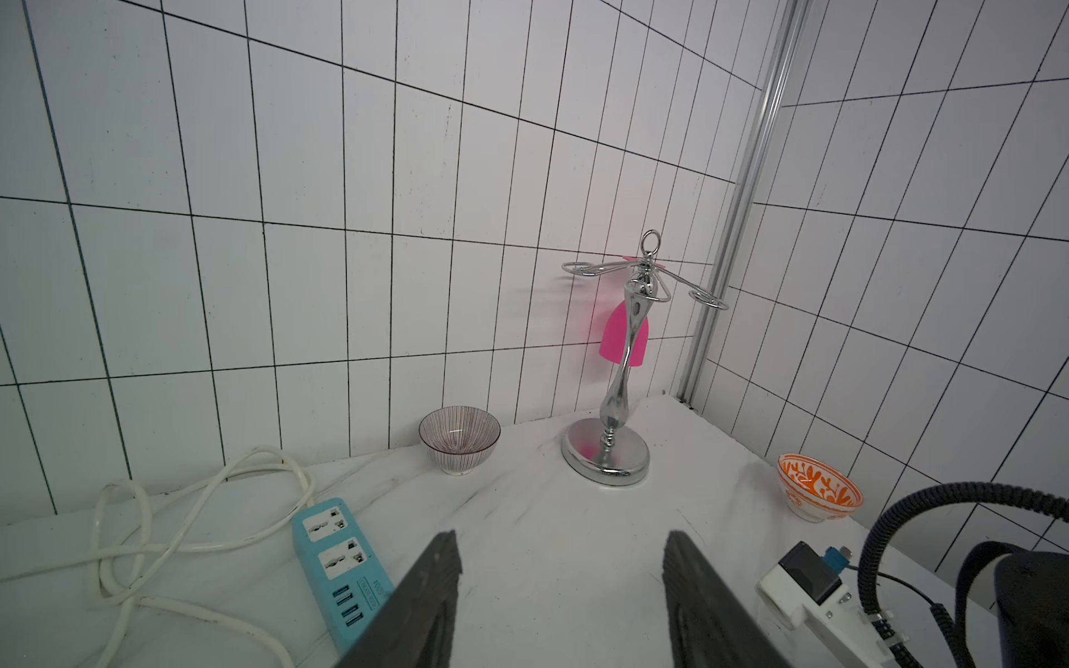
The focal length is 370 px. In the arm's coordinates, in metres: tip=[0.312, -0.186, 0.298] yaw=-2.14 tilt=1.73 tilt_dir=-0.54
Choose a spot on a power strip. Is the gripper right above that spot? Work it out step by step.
Power strip: at (347, 576)
Spot straight below the gripper: below the image
Gap right in the image: about -0.144 m
Gap up in the image: about 0.183 m
Image right, in the arm's axes = (cos(yaw), sin(yaw)) = (cos(-2.14), sin(-2.14)) = (-0.539, -0.842)
Image up, in the arm's axes = (-sin(yaw), cos(yaw)) = (0.842, -0.539)
Move = gap right * image right + gap up * image up = -0.144 * (-0.539, -0.842) + 0.183 * (0.842, -0.539) = (0.232, 0.023) m
New position = tip + move = (0.312, -0.186) + (0.232, 0.023) = (0.544, -0.163) m
Length of the move = sqrt(0.232^2 + 0.023^2) = 0.233 m
Lined up (within 0.02 m)? 0.233 >= 0.02, so no
